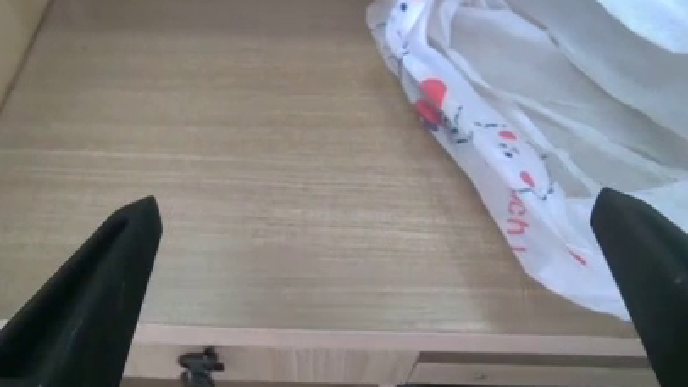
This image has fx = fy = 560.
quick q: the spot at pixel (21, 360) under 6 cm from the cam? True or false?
False
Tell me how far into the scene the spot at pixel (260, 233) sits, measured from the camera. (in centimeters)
36.0 cm
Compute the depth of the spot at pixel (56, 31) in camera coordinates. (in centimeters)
45.1 cm
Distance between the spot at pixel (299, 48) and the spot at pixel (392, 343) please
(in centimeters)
25.6 cm
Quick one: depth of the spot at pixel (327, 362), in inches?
15.9 in
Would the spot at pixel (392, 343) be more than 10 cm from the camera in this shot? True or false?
True
